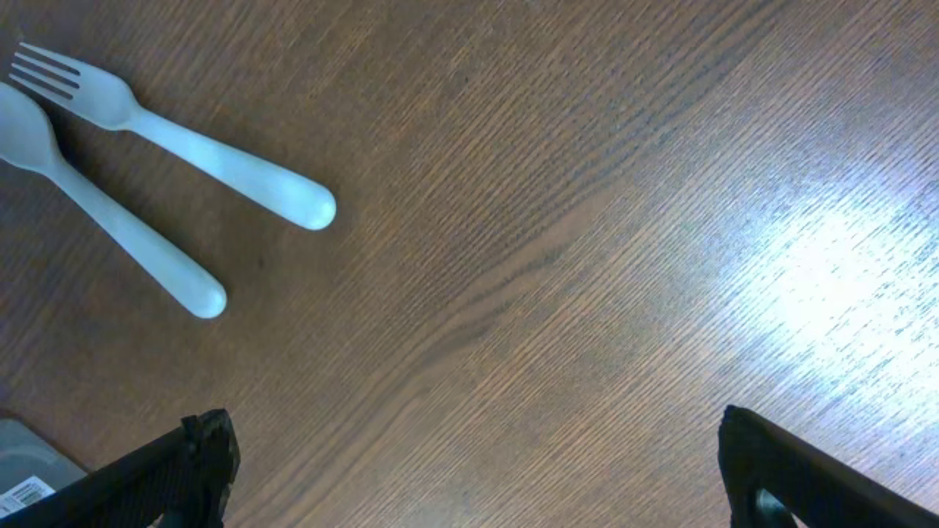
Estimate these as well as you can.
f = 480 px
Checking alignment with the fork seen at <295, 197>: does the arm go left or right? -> Left for the fork seen at <295, 197>.
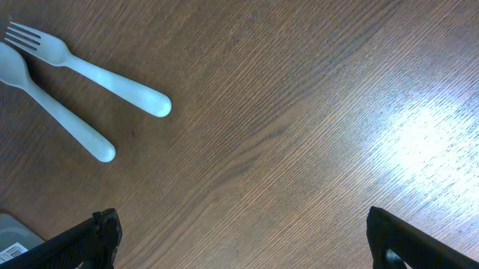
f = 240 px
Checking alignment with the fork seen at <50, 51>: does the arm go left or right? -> Left for the fork seen at <50, 51>.
